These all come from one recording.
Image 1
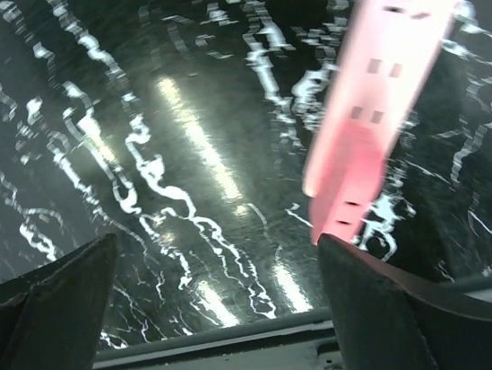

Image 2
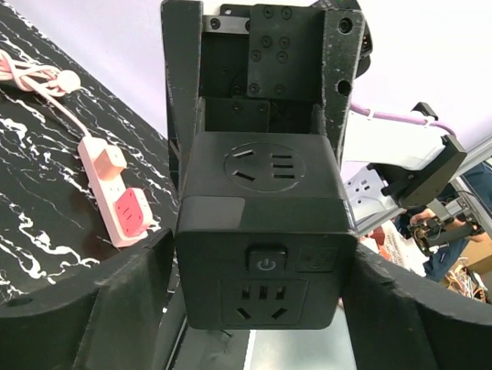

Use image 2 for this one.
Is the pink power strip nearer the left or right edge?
Left.

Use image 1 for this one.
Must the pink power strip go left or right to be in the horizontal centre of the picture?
Left.

